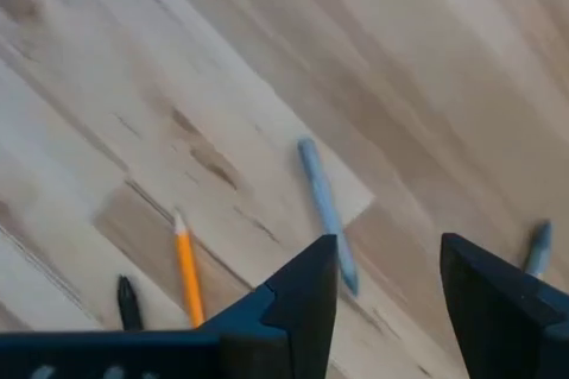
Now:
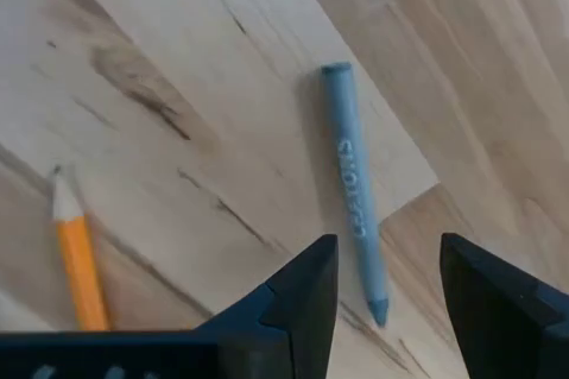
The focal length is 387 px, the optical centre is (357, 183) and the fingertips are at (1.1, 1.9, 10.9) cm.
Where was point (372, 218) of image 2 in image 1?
[335, 225]
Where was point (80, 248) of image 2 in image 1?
[186, 253]
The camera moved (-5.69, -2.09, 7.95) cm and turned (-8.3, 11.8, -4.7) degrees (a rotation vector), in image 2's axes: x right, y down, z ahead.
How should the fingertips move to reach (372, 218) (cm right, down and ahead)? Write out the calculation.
In image 1: (335, 225)
Lens distortion: small
Corrected for the turn = (335, 225) rotated by (8.3, -11.8, 4.7) degrees = (252, 164)
Disparity in x = 252 - 372 = -120 px
Pixels from centre = 252 - 357 = -105 px
Depth = (focal length · move right - pixels from centre · move ahead) / disparity = (387 · (-5.69) - (-105) · 7.95) / (-120) = (-2202.03 - (-834.75)) / (-120) = -1367.28 / (-120) = 11.4 cm
Right of the camera = (x - centre x) · depth / focal length = (372 - 357) · 11.4 / 387 = 0.4 cm
Down from the camera = (y - centre y) · depth / focal length = (218 - 183) · 11.4 / 387 = 1.0 cm
Offset = (right, down, depth) - fingertips = (0.4, 1.0, 11.4) - (1.1, 1.9, 10.9) = (-0.7, -0.9, 0.5) cm
Between the fingers? maybe
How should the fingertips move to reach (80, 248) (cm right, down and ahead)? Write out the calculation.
In image 1: (186, 253)
Lens distortion: small
Corrected for the turn = (186, 253) rotated by (8.3, -11.8, 4.7) degrees = (79, 182)
Disparity in y = 182 - 248 = -66 px
Pixels from centre = 182 - 183 = -1 px
Depth = (focal length · move down - pixels from centre · move ahead) / disparity = (387 · (-2.09) - (-1) · 7.95) / (-66) = (-808.83 - (-7.95)) / (-66) = -800.88 / (-66) = 12.1 cm
Right of the camera ≈ -8.8 cm
Down from the camera ≈ 2.1 cm
Offset = (right, down, depth) - fingertips = (-8.8, 2.1, 12.1) - (1.1, 1.9, 10.9) = (-9.9, 0.2, 1.2) cm
Between the fingers? no
